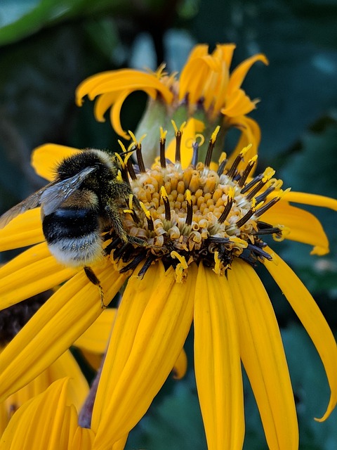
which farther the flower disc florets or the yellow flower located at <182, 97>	yellow flower
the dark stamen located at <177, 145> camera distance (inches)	5.7
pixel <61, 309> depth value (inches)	4.9
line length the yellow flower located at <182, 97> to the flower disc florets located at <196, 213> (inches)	1.3
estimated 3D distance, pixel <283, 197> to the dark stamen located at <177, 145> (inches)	0.8
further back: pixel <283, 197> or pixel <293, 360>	pixel <293, 360>
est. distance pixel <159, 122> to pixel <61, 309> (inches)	1.8
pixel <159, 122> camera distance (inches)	6.2
